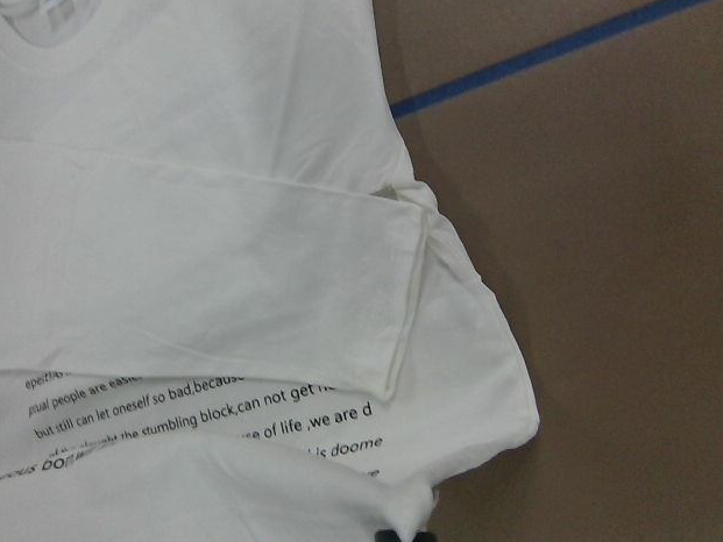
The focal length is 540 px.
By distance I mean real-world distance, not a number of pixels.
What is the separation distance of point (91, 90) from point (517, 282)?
367 mm

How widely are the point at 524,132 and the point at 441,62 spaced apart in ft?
0.231

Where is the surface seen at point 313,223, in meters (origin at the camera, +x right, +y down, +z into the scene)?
(-0.033, -0.033, 0.371)

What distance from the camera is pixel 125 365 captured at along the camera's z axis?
1.414 ft

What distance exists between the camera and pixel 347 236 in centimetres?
36.3

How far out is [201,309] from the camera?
40.7 centimetres

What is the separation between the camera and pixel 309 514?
7.57 inches

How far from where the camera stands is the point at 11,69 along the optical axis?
0.467m

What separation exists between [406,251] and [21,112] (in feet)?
1.202

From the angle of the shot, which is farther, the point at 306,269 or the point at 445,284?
the point at 306,269

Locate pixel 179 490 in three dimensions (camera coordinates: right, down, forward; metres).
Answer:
(-0.075, 0.091, 0.223)

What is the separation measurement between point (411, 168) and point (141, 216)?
0.720ft

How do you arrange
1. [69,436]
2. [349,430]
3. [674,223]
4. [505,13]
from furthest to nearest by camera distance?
[69,436]
[349,430]
[505,13]
[674,223]

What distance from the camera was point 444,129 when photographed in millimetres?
346

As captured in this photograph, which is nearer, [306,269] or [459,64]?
[459,64]

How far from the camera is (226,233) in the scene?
1.304 feet

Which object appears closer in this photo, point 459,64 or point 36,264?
point 459,64

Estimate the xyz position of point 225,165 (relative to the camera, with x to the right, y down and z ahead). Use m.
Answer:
(-0.100, -0.077, 0.395)

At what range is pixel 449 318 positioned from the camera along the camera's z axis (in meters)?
0.341

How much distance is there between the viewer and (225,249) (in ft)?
1.309

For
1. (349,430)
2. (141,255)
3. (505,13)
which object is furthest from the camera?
(141,255)

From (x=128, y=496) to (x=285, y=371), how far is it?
15.5 centimetres

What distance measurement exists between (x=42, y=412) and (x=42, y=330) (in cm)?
7.1
